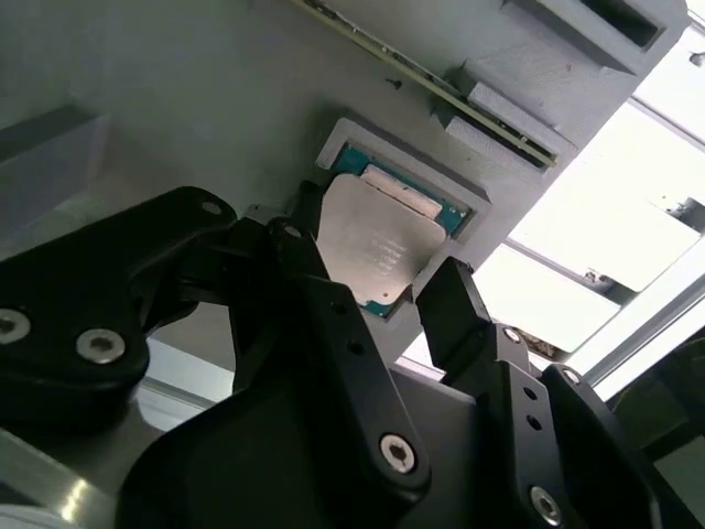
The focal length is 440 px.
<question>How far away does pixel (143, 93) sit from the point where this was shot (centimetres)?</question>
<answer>14.1 centimetres.</answer>
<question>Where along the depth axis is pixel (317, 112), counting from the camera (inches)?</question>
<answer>5.6 inches.</answer>
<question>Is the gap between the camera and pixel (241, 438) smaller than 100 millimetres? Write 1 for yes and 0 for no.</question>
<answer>1</answer>
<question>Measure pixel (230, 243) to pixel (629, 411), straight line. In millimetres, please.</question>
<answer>1628 millimetres.</answer>
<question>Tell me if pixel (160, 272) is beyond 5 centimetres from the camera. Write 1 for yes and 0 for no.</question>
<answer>1</answer>
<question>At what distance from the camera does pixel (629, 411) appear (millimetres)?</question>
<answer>1368 millimetres.</answer>
